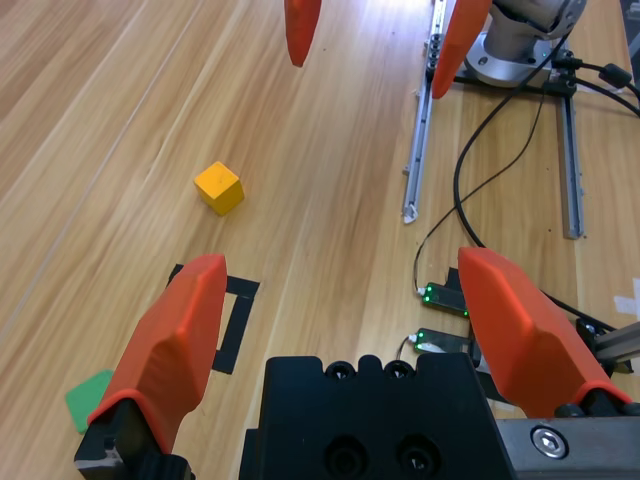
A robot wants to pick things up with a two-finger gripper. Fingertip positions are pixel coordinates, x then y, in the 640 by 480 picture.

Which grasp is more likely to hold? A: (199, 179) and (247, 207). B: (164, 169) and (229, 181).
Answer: A

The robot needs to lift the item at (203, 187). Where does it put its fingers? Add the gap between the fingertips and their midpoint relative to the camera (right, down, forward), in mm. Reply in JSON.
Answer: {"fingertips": [[190, 184], [256, 201]], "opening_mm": 89, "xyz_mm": [-118, -62, 484]}

